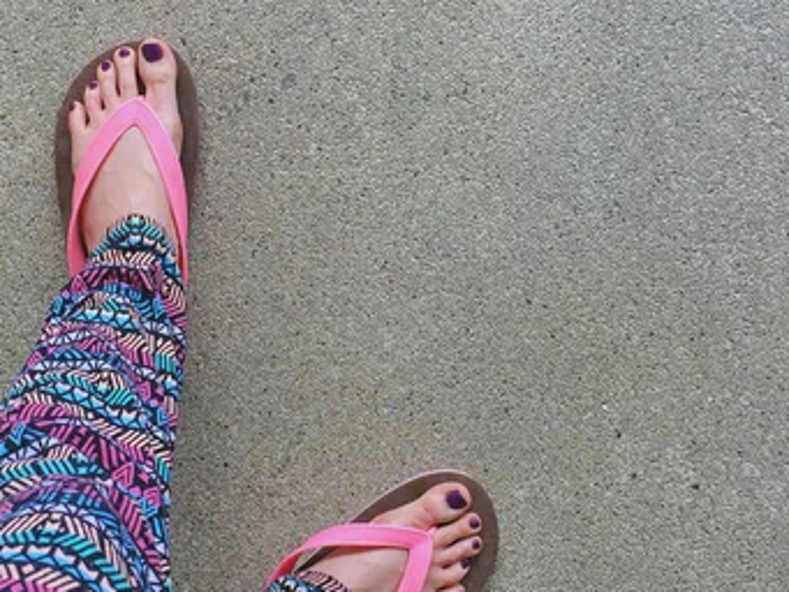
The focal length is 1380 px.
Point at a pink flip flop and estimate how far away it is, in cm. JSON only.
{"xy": [364, 539], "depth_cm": 98.5}
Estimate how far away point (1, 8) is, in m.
1.006
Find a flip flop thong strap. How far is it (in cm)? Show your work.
Position in the image: (100, 156)
Endpoints: (75, 274), (151, 107)
Size in the image = √((151 - 75)² + (274 - 107)²) = 183 px
Physical size ≈ 13.2 cm
Depth = focal length × physical size / size in the image = 1380 × 13.2 / 183 = 99.5 cm
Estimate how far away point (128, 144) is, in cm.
100.4
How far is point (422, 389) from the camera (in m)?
1.001
